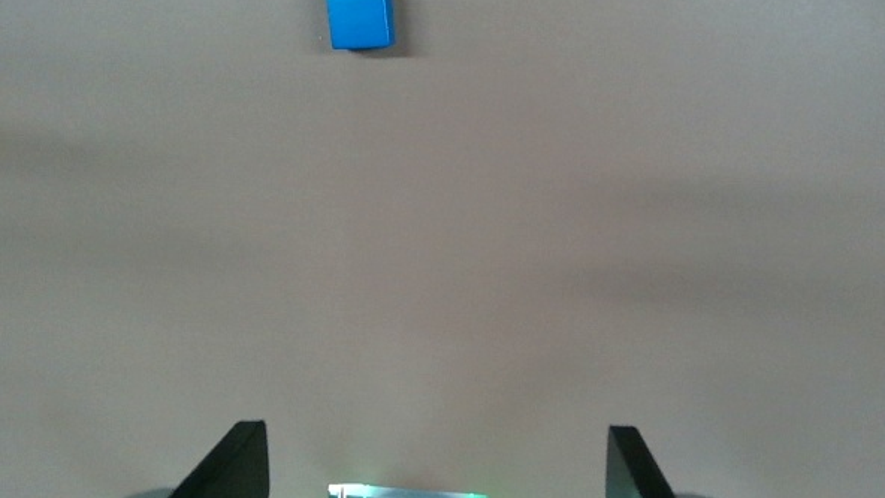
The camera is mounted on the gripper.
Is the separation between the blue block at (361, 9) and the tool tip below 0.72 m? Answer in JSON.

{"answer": true}

